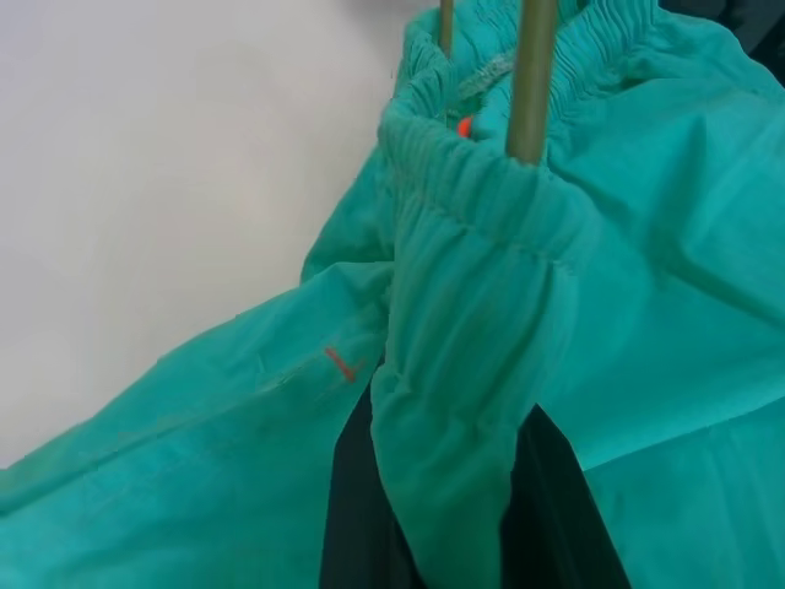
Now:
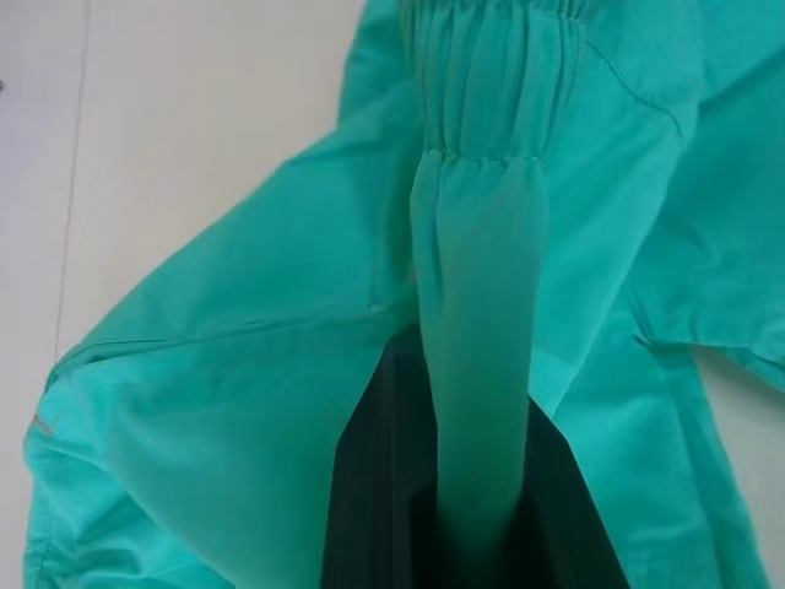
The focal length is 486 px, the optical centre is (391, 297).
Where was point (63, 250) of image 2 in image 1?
out of view
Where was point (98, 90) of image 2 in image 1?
out of view
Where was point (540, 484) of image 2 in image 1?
on the gripper
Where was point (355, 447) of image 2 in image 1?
on the gripper
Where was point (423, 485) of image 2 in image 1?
on the gripper
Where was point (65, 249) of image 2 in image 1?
out of view
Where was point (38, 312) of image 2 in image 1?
out of view
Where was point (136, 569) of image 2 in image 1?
out of view
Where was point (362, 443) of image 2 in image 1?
on the gripper
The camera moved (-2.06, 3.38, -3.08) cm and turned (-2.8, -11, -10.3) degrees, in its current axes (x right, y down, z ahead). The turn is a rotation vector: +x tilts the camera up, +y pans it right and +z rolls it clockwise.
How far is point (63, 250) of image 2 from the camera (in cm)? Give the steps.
Same point in image 1: out of view, so can't triangulate
Depth: about 25.7 cm
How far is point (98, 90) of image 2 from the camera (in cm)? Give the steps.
Same point in image 1: out of view, so can't triangulate
Depth: about 31.6 cm
